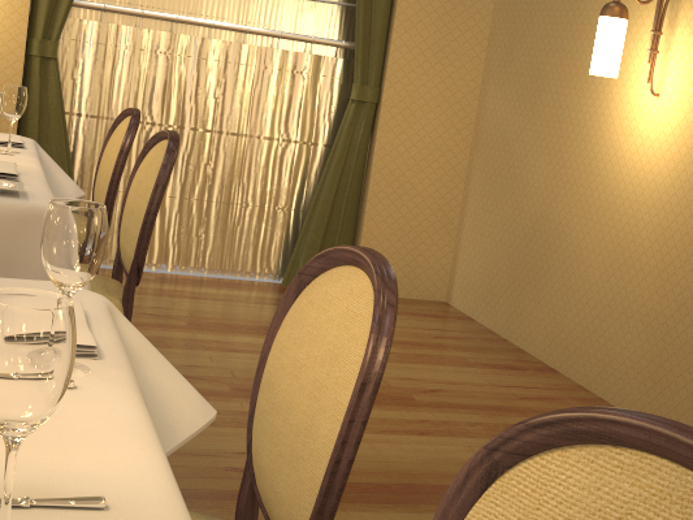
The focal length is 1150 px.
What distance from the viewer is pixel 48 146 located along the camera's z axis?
571 centimetres

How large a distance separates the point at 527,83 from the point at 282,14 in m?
1.36

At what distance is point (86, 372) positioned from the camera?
5.12 feet

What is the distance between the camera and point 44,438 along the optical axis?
1292 mm

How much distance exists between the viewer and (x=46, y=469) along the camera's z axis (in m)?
1.20

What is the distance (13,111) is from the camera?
3906 millimetres

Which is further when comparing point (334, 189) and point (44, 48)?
point (334, 189)

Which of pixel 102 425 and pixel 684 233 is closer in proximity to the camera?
pixel 102 425

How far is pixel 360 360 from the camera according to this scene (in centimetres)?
156

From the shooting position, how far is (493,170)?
6062mm

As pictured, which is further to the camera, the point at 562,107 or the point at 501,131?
the point at 501,131

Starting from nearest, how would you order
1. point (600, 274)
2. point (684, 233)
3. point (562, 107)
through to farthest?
point (684, 233)
point (600, 274)
point (562, 107)

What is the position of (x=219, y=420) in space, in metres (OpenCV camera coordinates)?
(-0.42, 0.53, 3.84)

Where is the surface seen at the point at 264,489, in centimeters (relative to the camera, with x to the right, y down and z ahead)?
(-13, 35, 178)

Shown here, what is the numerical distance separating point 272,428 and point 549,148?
13.0 feet

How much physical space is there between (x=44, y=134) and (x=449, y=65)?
216 cm

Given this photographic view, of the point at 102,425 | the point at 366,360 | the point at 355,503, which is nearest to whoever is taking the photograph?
the point at 102,425

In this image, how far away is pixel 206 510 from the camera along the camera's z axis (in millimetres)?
3084

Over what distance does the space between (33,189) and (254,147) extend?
9.99 ft

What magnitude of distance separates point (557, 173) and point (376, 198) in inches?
46.3

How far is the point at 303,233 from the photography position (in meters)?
6.24

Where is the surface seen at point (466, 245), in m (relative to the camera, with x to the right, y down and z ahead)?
(0.65, -0.08, 6.31)

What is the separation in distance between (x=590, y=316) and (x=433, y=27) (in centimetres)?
196
